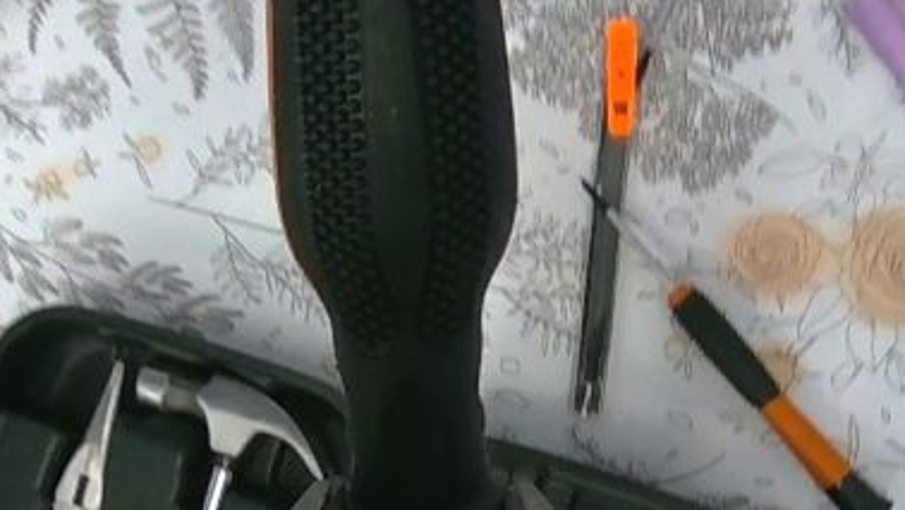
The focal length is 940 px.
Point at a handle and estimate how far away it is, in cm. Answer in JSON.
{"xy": [389, 70], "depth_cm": 10.3}
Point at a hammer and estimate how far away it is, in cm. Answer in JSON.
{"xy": [235, 413], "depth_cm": 31.0}
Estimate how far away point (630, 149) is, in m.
0.31
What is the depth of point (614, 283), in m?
0.31
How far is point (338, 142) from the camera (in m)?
0.11
